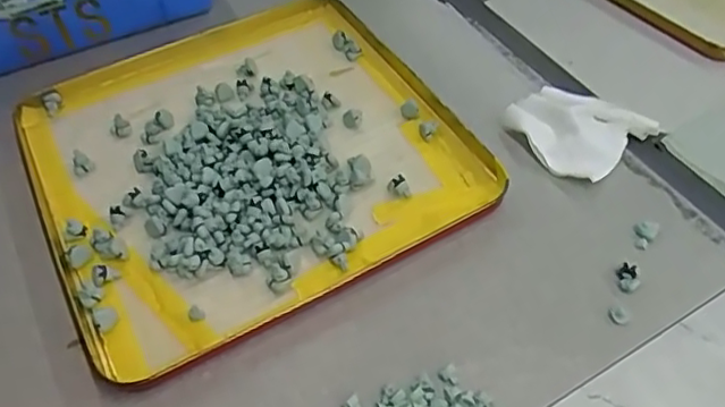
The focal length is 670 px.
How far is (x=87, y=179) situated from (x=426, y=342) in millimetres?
239

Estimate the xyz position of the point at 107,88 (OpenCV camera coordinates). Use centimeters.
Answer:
(-18.6, -8.4, 49.7)

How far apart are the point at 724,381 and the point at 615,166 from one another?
5.49 inches

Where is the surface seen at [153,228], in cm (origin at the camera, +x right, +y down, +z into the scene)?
(-12.0, 1.4, 39.3)

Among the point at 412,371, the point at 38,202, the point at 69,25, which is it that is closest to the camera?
the point at 412,371

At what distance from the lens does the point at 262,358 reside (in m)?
0.345

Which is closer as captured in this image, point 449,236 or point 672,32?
point 449,236

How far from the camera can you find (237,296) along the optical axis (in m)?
0.363

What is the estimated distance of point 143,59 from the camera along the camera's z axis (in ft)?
1.620

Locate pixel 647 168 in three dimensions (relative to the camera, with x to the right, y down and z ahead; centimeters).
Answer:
(17.4, -2.1, 40.2)

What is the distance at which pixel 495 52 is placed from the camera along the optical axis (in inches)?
18.85

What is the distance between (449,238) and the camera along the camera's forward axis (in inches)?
14.94

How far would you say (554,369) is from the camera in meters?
0.323

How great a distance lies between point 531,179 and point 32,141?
0.330 meters

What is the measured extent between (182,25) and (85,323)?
287 millimetres

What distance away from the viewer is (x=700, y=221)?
0.373 metres

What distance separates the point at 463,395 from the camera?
314 millimetres

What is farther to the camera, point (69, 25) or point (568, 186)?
point (69, 25)

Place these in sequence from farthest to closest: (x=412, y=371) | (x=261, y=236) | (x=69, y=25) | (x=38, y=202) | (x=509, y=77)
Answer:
(x=69, y=25) → (x=509, y=77) → (x=38, y=202) → (x=261, y=236) → (x=412, y=371)

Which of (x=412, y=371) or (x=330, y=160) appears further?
(x=330, y=160)

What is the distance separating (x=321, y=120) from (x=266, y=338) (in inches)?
6.12

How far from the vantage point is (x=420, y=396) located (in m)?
0.315

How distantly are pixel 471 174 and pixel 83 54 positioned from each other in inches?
12.95
